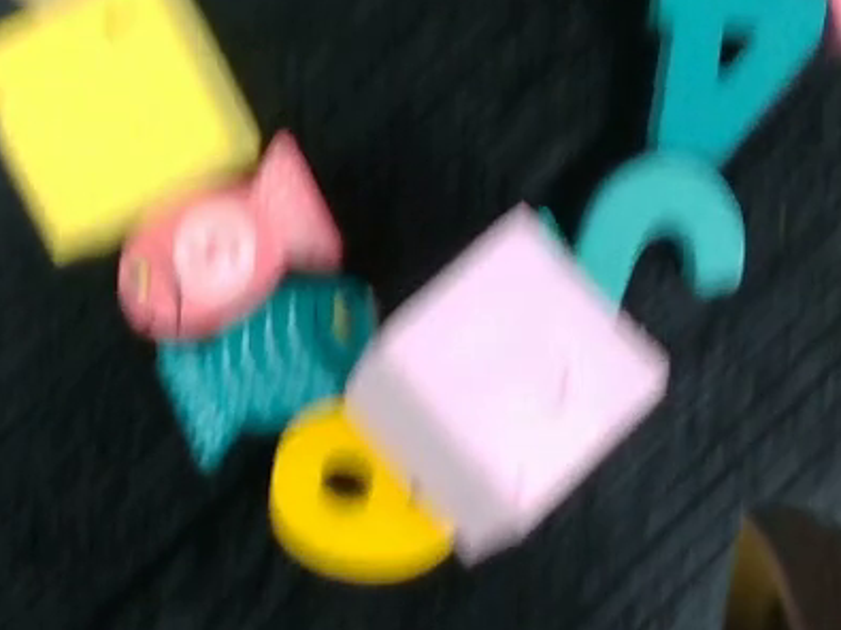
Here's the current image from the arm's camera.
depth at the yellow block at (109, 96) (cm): 22.7
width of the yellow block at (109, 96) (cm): 4.3
